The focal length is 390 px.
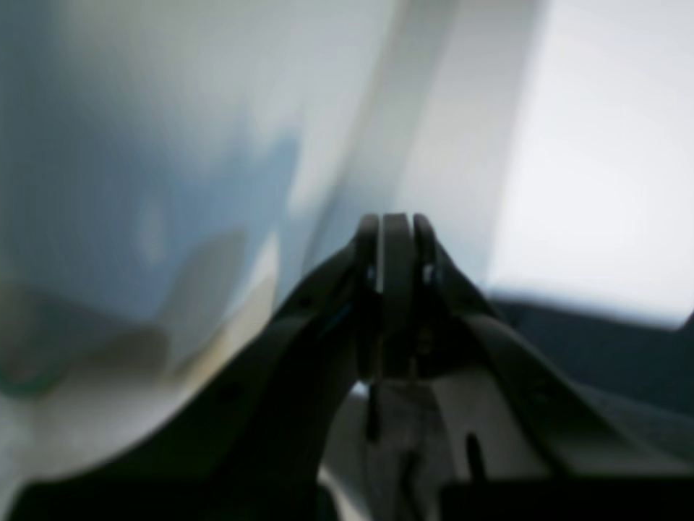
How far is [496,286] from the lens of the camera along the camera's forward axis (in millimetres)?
395

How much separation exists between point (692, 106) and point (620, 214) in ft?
0.655

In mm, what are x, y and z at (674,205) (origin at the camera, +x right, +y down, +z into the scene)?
(385, -65, 420)

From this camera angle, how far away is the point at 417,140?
0.457 m

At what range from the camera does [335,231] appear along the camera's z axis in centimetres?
42.5

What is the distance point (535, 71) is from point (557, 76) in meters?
0.028

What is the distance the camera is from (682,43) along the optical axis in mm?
470

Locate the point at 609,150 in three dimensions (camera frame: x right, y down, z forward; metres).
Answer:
(0.319, -0.135, 0.445)

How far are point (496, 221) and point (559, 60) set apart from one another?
23.1 centimetres

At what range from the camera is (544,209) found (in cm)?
42.5

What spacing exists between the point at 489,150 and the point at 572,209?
0.118 meters

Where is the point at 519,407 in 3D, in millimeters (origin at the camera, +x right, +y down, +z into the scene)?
(26, 22, 56)

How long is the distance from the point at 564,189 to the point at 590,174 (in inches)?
1.68

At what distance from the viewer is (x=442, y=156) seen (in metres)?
0.454

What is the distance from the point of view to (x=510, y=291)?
392mm

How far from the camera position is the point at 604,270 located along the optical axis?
1.299 ft

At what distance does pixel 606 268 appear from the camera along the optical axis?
396 mm
